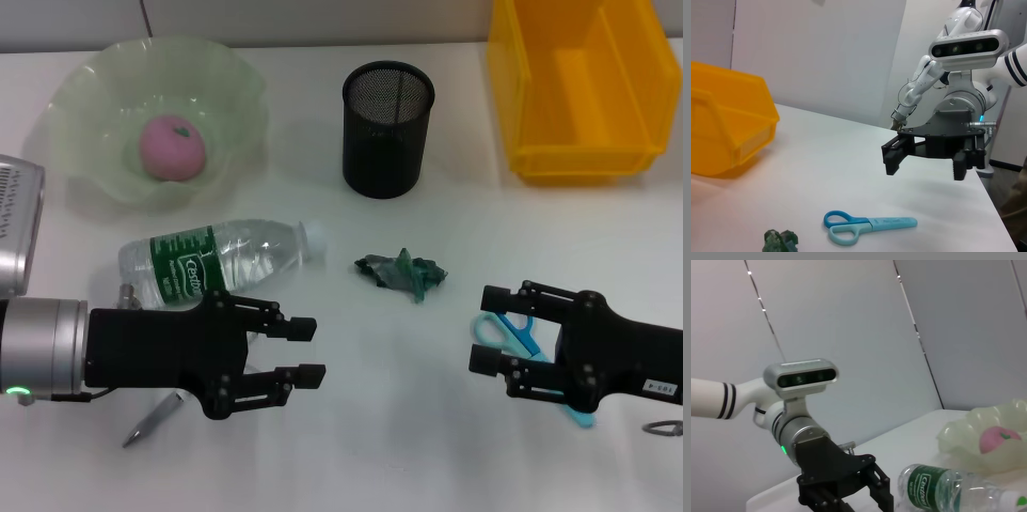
1. How much distance separates the camera from the bottle at 943,488, in m?
About 0.396 m
2. camera to the peach at 998,438 longer than camera to the plate at 964,433?
No
3. Camera-to-surface at 922,467 range, in m?
About 0.453 m
4. Please tell me the depth of the surface at 849,311 as seen from the camera. In m, please.
About 0.900 m
5. Give me the range from the camera to the surface at 884,436. In m, please.
About 0.915 m
6. So how far away from us is the surface at 839,317 in this picture, in m?
About 0.891 m
7. Would you say the surface at 895,422 lies more than 2 m from where the camera is?
No
8. depth of the surface at 892,372
In m, please.
About 0.946 m
